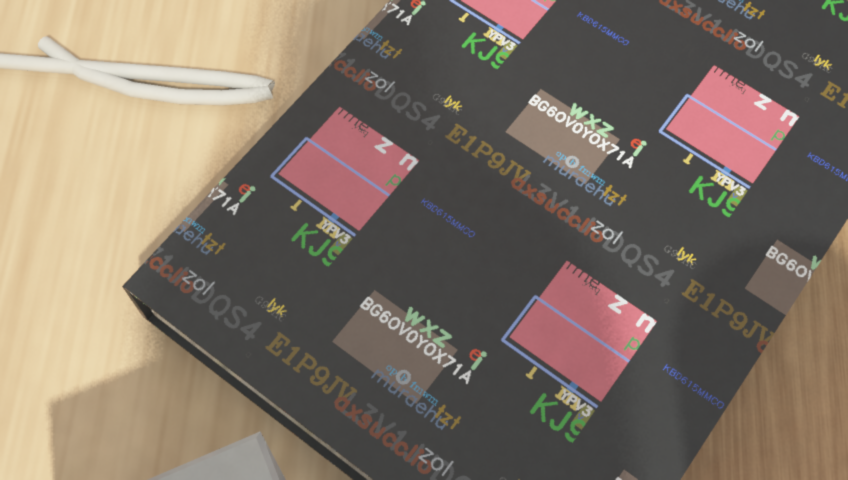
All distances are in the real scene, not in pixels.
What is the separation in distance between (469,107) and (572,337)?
0.207 ft

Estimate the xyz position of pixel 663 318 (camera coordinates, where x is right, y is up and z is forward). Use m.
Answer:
(0.054, -0.018, 0.234)

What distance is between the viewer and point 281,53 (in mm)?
286

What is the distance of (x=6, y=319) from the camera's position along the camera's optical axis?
0.831ft

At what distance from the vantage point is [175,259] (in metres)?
0.24

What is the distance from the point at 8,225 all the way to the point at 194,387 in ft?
0.22

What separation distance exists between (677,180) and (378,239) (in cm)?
7.3

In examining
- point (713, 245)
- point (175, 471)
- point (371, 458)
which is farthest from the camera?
point (713, 245)

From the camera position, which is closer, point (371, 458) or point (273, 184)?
point (371, 458)

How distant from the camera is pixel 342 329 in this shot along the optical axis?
0.23 m

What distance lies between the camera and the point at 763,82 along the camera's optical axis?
0.853ft

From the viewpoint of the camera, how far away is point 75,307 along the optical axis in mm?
255

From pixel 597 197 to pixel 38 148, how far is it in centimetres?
14.6

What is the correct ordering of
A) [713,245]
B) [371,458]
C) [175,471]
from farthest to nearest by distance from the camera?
[713,245], [371,458], [175,471]

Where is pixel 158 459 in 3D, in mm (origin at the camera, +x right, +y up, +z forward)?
(-62, -51, 241)

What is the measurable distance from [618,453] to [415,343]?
0.05 m

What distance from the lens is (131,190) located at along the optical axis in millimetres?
268

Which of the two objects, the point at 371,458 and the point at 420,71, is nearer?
the point at 371,458

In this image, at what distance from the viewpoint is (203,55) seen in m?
0.28

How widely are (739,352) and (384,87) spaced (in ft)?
0.34

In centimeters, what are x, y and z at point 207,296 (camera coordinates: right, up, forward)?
(-4.9, -1.3, 23.4)

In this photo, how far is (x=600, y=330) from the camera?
0.23 metres
